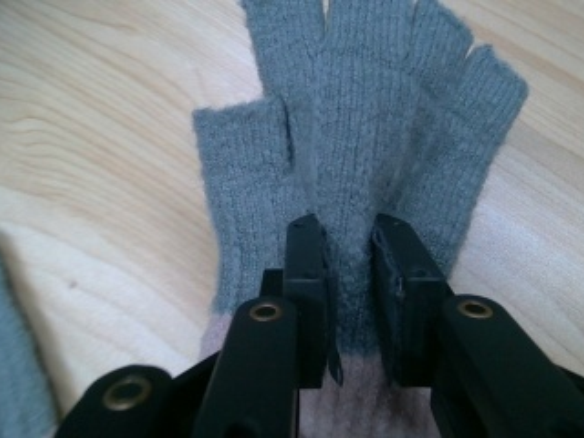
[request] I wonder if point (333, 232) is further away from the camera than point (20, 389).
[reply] Nope.
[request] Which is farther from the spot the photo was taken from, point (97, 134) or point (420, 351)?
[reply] Point (97, 134).
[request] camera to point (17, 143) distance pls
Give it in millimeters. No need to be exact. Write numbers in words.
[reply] Two hundred twelve millimetres.
